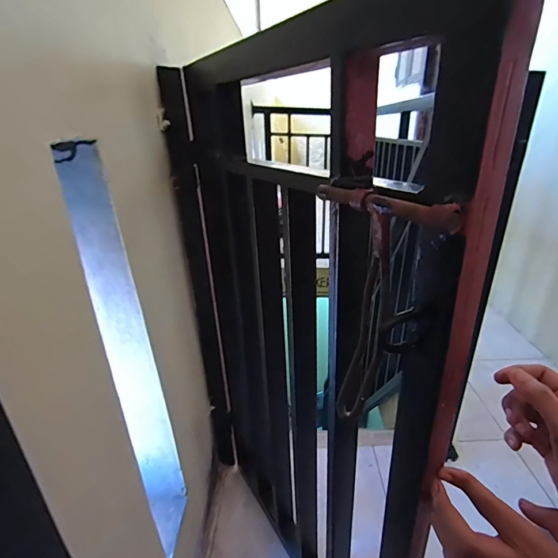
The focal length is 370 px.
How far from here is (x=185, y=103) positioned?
661 millimetres

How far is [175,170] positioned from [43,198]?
0.377 m

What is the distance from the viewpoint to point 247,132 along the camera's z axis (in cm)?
224.5

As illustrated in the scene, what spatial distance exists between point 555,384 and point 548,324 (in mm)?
1382

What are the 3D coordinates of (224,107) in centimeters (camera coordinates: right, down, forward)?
(-7.1, -23.4, 54.2)

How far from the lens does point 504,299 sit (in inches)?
63.57

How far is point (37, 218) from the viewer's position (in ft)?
1.139

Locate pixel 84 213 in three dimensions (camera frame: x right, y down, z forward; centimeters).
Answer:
(-23.1, -7.6, 48.3)

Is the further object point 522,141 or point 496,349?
point 496,349

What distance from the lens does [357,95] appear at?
299 millimetres

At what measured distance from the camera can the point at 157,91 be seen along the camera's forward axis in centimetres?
64.3

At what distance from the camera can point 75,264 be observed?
1.233ft

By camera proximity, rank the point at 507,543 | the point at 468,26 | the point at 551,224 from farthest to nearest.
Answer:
the point at 551,224, the point at 507,543, the point at 468,26

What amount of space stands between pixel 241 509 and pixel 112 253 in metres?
0.683

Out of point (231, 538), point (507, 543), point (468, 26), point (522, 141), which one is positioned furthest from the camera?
point (231, 538)

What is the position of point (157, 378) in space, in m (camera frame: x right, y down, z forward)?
(-0.181, 0.154, 0.572)

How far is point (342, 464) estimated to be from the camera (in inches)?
18.54

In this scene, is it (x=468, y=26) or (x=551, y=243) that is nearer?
(x=468, y=26)

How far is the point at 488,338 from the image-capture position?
61.39 inches

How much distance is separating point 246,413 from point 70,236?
1.943 ft

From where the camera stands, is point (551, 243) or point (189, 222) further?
point (551, 243)

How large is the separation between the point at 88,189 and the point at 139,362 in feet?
0.794

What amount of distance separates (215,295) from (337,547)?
0.504 metres
